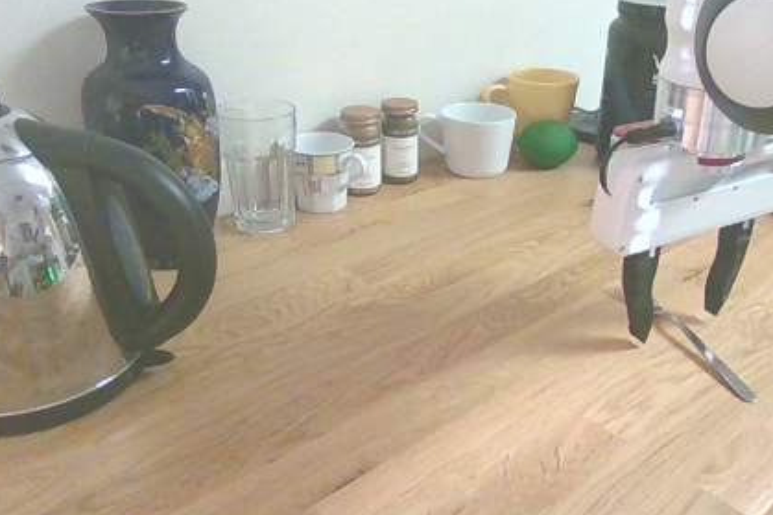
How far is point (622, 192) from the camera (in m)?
0.530
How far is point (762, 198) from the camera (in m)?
0.611
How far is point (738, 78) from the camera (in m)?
0.404
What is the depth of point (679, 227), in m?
0.573
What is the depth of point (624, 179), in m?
0.527
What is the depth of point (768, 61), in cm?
38.9
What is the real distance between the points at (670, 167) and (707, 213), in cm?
6.8
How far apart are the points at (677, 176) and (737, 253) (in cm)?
12.8
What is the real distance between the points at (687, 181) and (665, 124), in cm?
5.0
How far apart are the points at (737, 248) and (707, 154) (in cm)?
12.3
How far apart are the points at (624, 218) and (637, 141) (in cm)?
5.8
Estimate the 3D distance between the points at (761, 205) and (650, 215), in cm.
12.7
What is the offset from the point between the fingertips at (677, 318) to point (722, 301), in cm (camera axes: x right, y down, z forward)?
4.1, -1.4, 0.5
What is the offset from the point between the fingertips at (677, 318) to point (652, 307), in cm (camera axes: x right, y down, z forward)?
-3.3, -1.5, -4.2
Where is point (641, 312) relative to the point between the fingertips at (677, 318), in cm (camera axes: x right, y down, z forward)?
-4.2, -1.0, -3.9
